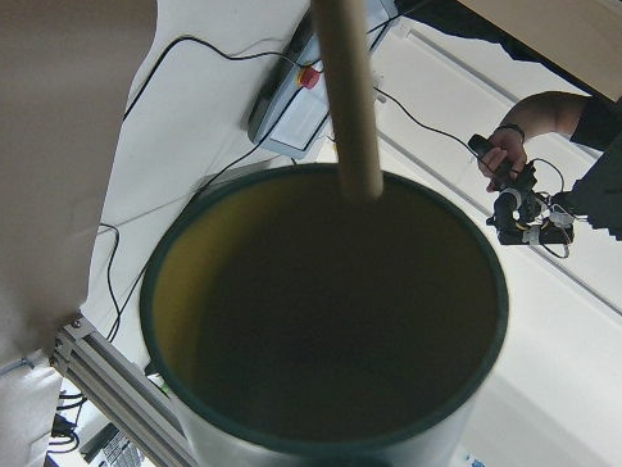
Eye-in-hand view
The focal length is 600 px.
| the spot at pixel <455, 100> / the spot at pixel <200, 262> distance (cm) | 226.5 |
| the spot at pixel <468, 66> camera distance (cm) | 221.7 |
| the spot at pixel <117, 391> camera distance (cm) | 58.6 |
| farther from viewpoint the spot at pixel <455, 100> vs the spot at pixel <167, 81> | spot at pixel <455, 100> |
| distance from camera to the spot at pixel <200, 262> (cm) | 14.8 |
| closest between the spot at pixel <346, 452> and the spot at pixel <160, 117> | spot at pixel <346, 452> |
